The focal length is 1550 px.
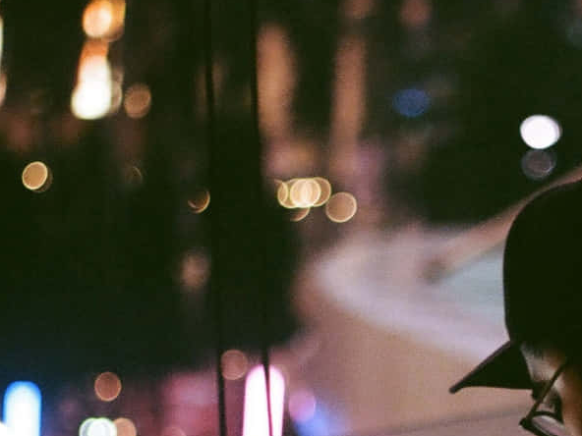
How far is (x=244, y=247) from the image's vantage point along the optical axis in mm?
3276

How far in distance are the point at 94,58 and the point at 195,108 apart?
77cm

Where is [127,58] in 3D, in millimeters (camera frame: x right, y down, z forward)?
(-1015, -996, 10010)

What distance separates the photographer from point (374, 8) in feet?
37.9

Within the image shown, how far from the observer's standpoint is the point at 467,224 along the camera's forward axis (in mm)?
15124

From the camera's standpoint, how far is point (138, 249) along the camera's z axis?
33.4ft

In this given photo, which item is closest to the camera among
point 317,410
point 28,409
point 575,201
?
point 575,201

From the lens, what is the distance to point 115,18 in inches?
365

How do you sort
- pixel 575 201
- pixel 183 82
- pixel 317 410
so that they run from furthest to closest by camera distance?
1. pixel 317 410
2. pixel 183 82
3. pixel 575 201

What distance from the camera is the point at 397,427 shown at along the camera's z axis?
3212 millimetres

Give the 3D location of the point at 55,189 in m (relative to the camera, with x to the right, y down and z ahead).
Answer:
(-1.49, -0.18, 10.17)

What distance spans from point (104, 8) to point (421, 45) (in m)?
5.86

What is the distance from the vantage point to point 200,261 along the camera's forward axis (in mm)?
10463

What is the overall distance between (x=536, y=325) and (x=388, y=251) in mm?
13252

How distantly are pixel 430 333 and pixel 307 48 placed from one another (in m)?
2.30

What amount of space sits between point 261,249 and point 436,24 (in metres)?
11.6

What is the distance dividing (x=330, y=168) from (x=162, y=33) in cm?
642

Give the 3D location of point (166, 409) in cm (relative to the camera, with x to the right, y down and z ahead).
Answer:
(-85, 133, 1079)

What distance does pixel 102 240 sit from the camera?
10088 millimetres

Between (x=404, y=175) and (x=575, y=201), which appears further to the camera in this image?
(x=404, y=175)

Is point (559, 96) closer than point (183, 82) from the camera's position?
No

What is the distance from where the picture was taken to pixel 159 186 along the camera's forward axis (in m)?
10.5
